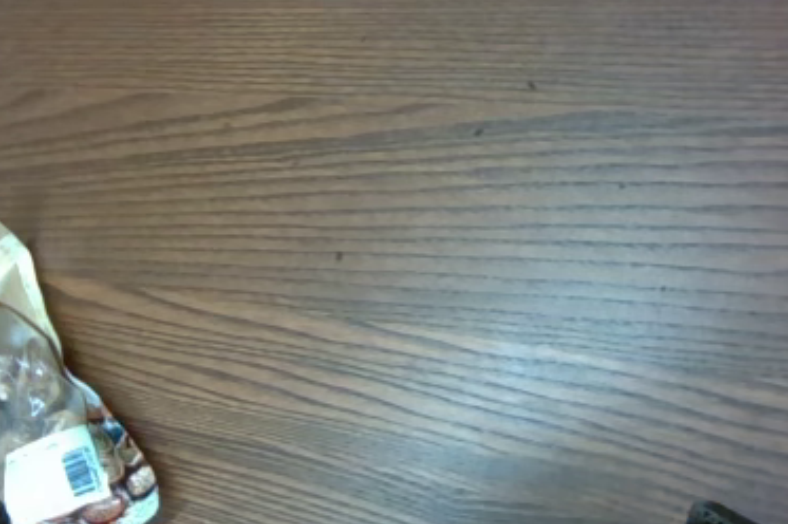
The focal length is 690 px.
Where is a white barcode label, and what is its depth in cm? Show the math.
Position in the image: (55, 472)
Opposite edges: (37, 442), (63, 511)
Size in the image = sqrt((63 - 37)^2 + (511 - 442)^2) = 74 px
Physical size: about 3.8 cm
Depth = focal length * physical size / size in the image = 690 * 3.8 / 74 = 35.4 cm
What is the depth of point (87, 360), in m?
0.400
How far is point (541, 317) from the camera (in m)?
0.329
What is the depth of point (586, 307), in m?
0.324
